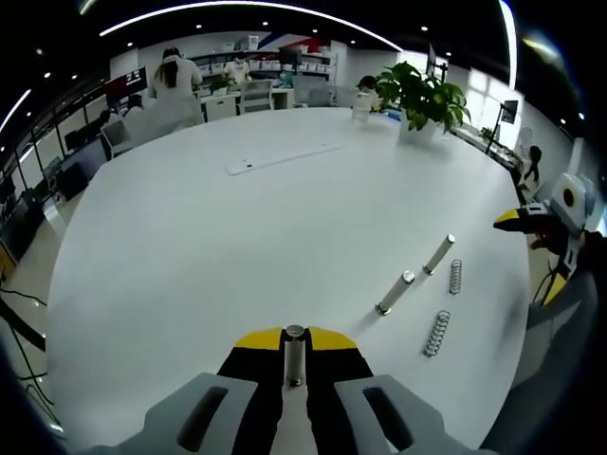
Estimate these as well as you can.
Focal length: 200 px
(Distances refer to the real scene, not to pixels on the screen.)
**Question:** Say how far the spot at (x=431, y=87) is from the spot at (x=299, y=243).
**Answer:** 70.7 cm

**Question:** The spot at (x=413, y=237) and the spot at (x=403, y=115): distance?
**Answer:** 59.8 cm

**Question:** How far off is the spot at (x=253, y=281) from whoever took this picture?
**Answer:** 20.1 cm

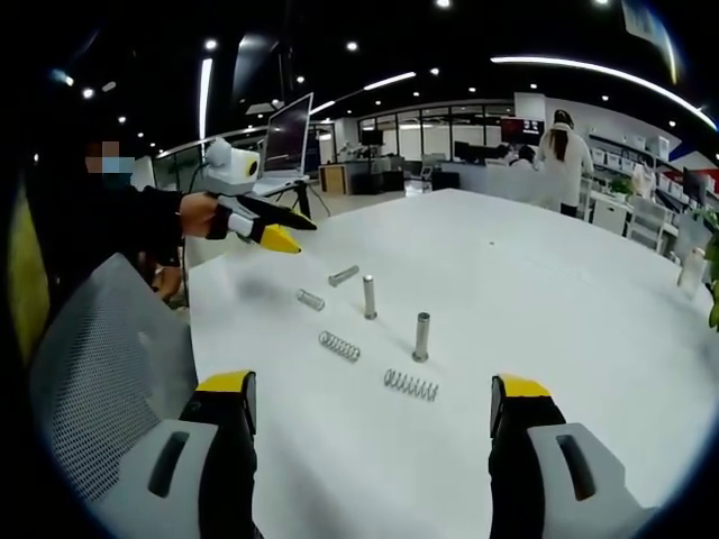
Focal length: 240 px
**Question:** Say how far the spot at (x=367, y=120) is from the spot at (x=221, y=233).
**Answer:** 668.7 cm

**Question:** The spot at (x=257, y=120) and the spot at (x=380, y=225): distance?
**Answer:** 598.1 cm

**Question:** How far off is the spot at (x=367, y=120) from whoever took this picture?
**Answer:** 554.7 cm

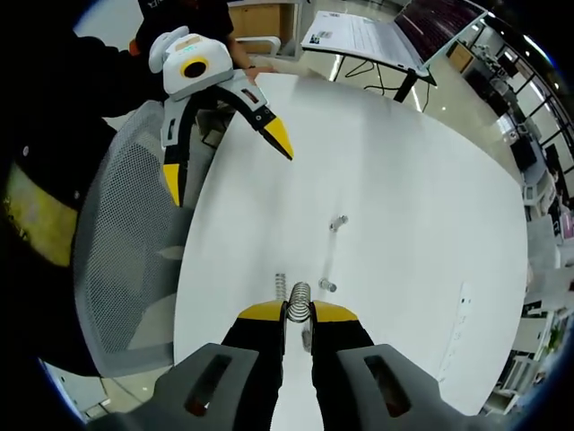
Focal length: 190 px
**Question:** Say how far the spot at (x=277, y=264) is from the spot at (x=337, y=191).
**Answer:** 15.5 cm

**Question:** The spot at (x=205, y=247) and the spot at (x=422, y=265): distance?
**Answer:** 38.6 cm

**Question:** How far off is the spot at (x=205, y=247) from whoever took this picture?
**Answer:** 28.6 cm

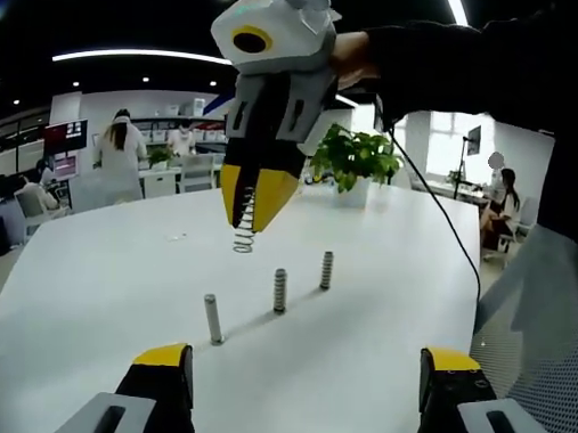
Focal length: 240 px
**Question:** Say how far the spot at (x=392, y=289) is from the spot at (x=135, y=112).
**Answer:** 573.4 cm

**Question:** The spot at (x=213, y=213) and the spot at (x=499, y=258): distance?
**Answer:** 352.8 cm

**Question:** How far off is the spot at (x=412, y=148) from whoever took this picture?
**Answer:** 467.2 cm

